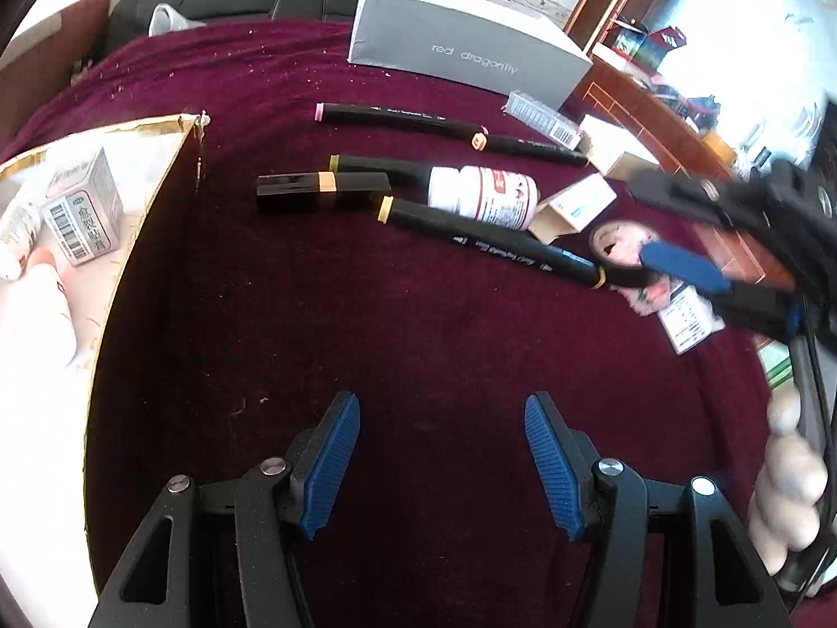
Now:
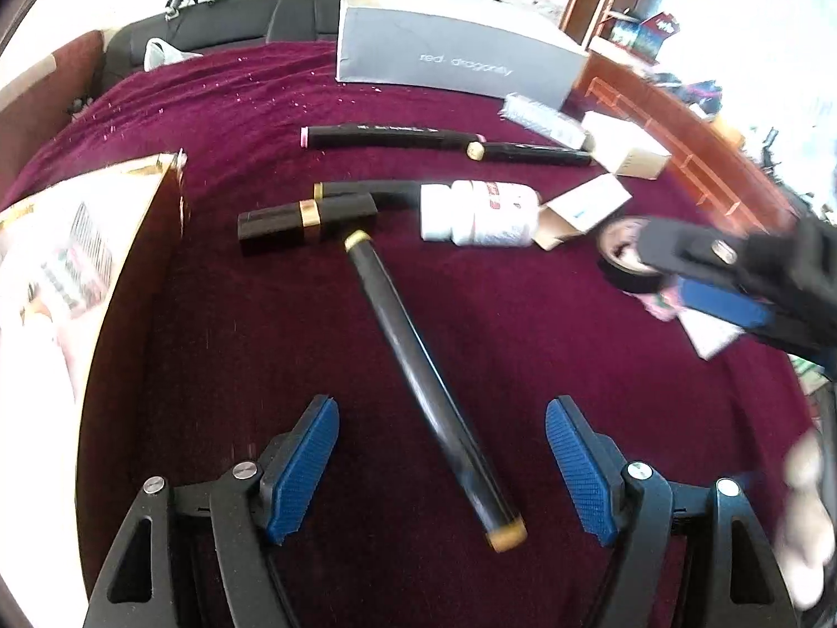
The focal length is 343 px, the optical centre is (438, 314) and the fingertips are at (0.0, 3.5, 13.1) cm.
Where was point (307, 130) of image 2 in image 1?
[322, 106]
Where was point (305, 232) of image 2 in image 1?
[321, 200]
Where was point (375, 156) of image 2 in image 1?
[384, 137]
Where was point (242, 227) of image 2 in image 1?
[260, 188]
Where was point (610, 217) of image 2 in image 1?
[602, 216]
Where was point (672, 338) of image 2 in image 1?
[651, 334]
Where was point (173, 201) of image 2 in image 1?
[192, 160]
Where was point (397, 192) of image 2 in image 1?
[409, 171]
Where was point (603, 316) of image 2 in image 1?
[592, 312]
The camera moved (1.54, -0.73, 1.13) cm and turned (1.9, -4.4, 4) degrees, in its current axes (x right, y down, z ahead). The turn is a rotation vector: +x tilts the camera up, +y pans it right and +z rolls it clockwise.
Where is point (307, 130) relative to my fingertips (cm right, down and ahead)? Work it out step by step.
Match in image 1: (322, 106)
Lens distortion: large, but it has little effect on this depth
Corrected for the turn = (322, 106) rotated by (-1.9, 4.4, -4) degrees = (339, 133)
Shift in x = 339 - 307 = 32 px
Pixels from centre = 339 - 438 = -99 px
Depth = (focal length × move right - pixels from centre × move ahead) / shift = (343 × 1.54 - (-99) × 1.13) / 32 = (528.22 - (-111.87)) / 32 = 640.09 / 32 = 20.0 cm
Right of the camera ≈ -9.1 cm
Down from the camera ≈ -12.7 cm
From the fingertips = (right, down, depth) - fingertips = (-9.1, -12.7, 20.0) - (0.0, 3.5, 13.1) = (-9.1, -16.2, 6.9) cm
Between the fingers? no
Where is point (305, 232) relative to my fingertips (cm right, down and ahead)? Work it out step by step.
Match in image 1: (321, 200)
Lens distortion: small
Corrected for the turn = (321, 200) rotated by (-1.9, 4.4, -4) degrees = (344, 222)
Shift in x = 344 - 305 = 39 px
Pixels from centre = 344 - 438 = -94 px
Depth = (focal length × move right - pixels from centre × move ahead) / shift = (343 × 1.54 - (-94) × 1.13) / 39 = (528.22 - (-106.22)) / 39 = 634.44 / 39 = 16.3 cm
Right of the camera ≈ -6.8 cm
Down from the camera ≈ -4.2 cm
From the fingertips = (right, down, depth) - fingertips = (-6.8, -4.2, 16.3) - (0.0, 3.5, 13.1) = (-6.8, -7.7, 3.2) cm
Between the fingers? no
